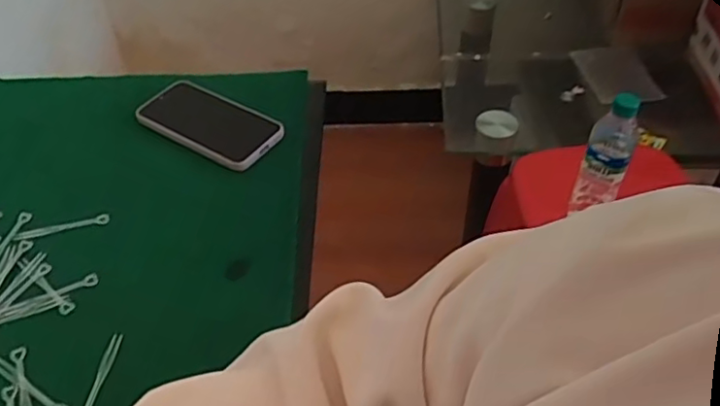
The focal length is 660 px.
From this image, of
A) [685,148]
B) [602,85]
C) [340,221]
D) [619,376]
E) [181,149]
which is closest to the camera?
[619,376]

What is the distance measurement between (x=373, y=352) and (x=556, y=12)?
1.127 metres

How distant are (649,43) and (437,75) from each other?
58.2 centimetres

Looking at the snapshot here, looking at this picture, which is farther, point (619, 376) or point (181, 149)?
point (181, 149)

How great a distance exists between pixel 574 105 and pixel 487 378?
1.014 m

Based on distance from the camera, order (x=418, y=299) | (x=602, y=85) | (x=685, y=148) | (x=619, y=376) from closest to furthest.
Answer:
1. (x=619, y=376)
2. (x=418, y=299)
3. (x=685, y=148)
4. (x=602, y=85)

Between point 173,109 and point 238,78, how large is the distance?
0.089 meters

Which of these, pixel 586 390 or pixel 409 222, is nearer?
pixel 586 390

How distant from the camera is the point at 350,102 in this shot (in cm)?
176.5

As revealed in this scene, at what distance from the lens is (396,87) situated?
1.737 meters

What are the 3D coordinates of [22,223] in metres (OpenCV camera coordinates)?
(-0.317, 0.020, 0.621)

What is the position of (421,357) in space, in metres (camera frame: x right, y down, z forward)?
(0.036, 0.091, 0.388)

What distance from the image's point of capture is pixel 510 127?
1186 mm

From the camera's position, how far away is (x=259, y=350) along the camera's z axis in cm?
45.9

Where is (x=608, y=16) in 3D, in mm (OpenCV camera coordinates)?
(492, -367, 1312)

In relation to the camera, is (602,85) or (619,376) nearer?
(619,376)

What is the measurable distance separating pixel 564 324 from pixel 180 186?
0.502 metres

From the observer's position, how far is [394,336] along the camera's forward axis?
388mm

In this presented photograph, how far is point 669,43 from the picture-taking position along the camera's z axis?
3.930 ft

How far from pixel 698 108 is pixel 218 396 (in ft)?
3.394

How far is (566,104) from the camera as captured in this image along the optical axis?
1.242 metres

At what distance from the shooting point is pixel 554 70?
4.508 feet

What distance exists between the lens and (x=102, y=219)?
622 mm
